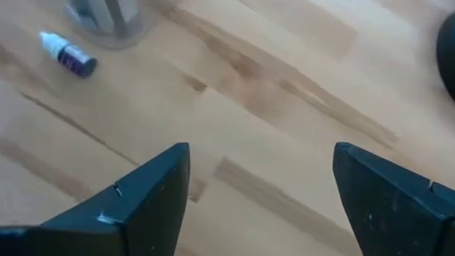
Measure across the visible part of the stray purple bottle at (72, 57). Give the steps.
Real span ≈ 5.0 cm
Edges: (39, 35), (93, 71)
Apparent span = √((93 − 39)² + (71 − 35)²) = 65 px
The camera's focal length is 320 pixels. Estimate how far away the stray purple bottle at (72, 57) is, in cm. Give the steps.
Depth = focal length × real span / apparent span = 320 × 5.0 / 65 = 24.6 cm
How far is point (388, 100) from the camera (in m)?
0.31
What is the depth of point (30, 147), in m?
0.24
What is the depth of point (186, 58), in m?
0.28
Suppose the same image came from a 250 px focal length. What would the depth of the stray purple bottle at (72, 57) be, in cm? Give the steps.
Depth = focal length × real span / apparent span = 250 × 5.0 / 65 = 19.2 cm
